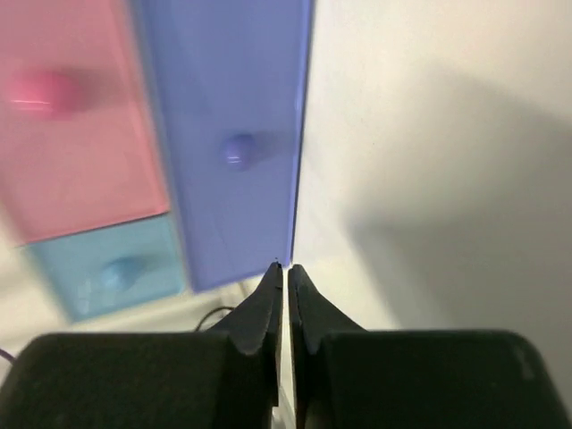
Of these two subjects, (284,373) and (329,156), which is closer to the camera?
(284,373)

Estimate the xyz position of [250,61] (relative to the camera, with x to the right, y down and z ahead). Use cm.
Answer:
(-1.9, -7.2, 16.1)

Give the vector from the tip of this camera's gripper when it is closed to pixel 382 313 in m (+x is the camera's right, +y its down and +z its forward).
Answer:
(0.046, 0.024, 0.019)

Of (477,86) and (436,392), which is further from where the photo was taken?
(477,86)

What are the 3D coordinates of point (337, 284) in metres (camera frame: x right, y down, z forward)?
(0.027, 0.039, 0.209)

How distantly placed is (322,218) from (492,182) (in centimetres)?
11.9

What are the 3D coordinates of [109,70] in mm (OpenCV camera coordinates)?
(-77, -62, 146)

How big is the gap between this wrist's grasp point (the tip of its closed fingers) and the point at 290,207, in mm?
88

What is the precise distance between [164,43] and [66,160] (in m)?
0.07

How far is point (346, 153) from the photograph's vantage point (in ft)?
0.55

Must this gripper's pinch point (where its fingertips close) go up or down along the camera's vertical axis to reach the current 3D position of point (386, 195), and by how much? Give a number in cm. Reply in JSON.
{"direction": "up", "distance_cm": 3.1}

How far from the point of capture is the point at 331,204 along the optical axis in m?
0.19

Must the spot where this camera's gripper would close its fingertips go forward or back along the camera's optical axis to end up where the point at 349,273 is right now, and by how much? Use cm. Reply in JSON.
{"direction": "forward", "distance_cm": 4.1}

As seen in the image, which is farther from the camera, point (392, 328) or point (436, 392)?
point (392, 328)

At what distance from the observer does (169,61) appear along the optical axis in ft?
0.49

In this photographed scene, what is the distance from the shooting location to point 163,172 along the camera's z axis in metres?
0.19

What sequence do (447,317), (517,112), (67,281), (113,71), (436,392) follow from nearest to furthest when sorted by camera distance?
(436,392) < (517,112) < (447,317) < (113,71) < (67,281)

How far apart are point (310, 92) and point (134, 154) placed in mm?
96

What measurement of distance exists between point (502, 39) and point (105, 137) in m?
0.16

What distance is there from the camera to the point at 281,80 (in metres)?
0.17

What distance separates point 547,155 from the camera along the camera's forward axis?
8.2cm

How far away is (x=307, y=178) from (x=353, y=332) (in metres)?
0.18

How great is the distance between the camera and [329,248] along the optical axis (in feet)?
0.69

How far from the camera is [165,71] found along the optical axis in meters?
0.15

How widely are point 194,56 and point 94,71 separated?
1.62 inches

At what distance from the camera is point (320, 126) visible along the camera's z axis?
0.609 ft

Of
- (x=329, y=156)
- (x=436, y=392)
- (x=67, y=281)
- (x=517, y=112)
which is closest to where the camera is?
(x=436, y=392)
